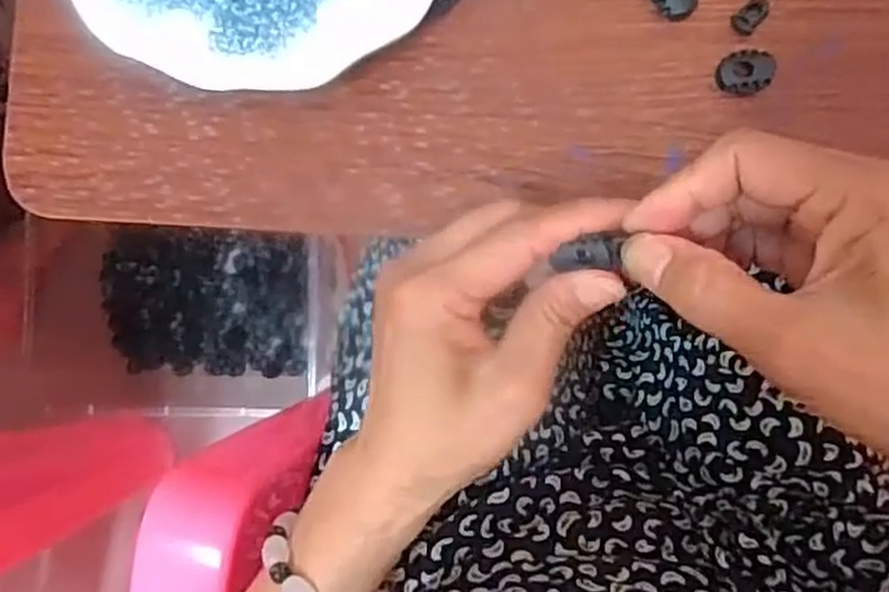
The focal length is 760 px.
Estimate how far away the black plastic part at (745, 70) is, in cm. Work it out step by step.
Endpoints: (713, 72), (775, 72)
Actual span ~ 2.6 cm
Apparent span = 775 - 713 = 62 px
Depth = focal length * actual span / apparent span = 760 * 2.6 / 62 = 31.9 cm
